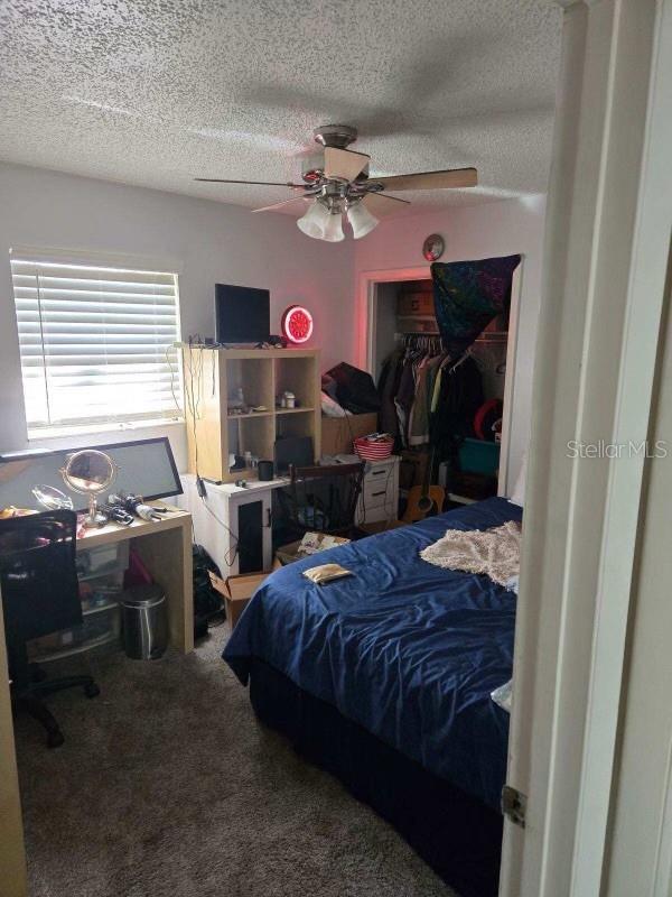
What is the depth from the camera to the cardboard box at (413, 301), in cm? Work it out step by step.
Edges: (397, 303), (433, 303)
Physical size across the view: about 31.6 cm
Size in pixels = 433 - 397 = 36 px
Focal length: about 560 px
Distance from the camera = focal length * physical size / size in pixels = 560 * 31.6 / 36 = 491.6 cm
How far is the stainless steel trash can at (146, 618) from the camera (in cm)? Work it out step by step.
Edges: (143, 584), (145, 661)
Physical size across the view: about 38.9 cm
Size in pixels = sqrt((145 - 143)^2 + (661 - 584)^2) = 77 px
Distance from the camera = focal length * physical size / size in pixels = 560 * 38.9 / 77 = 282.9 cm
